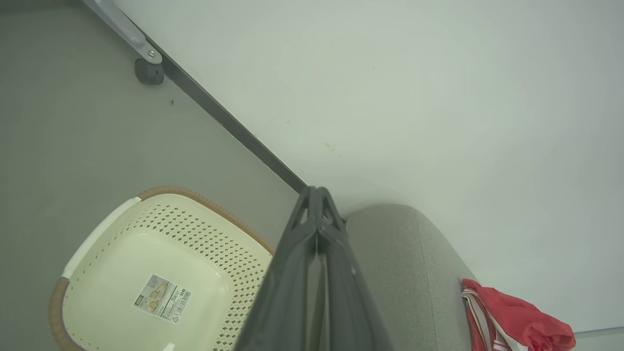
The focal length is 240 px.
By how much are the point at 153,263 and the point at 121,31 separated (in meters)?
0.486

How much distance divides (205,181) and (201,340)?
0.336 meters

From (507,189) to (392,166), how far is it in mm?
333

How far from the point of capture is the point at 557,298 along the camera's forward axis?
0.971 metres

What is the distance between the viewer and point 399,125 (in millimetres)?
593

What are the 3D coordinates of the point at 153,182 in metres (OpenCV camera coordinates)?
(-0.327, -0.007, 0.480)

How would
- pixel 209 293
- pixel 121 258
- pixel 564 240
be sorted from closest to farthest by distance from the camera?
pixel 121 258 → pixel 209 293 → pixel 564 240

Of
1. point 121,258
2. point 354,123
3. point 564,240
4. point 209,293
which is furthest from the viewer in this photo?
point 564,240

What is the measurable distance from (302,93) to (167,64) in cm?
34.7

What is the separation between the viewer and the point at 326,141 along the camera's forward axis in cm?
66.3

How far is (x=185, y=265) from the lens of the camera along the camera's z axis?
0.471 meters

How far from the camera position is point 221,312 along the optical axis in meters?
0.475

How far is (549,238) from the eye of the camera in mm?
749

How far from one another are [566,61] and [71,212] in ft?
3.075

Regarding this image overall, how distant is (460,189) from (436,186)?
0.223 ft

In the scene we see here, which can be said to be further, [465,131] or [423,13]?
[465,131]

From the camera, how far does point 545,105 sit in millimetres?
496

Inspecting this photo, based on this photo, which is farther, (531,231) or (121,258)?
(531,231)

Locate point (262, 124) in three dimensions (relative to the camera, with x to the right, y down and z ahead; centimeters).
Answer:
(-14.0, -17.2, 65.8)

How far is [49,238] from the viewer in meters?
0.333

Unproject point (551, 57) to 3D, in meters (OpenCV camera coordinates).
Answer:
(0.466, -0.253, 0.437)

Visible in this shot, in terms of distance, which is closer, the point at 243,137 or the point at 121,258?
the point at 121,258

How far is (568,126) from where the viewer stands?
515mm
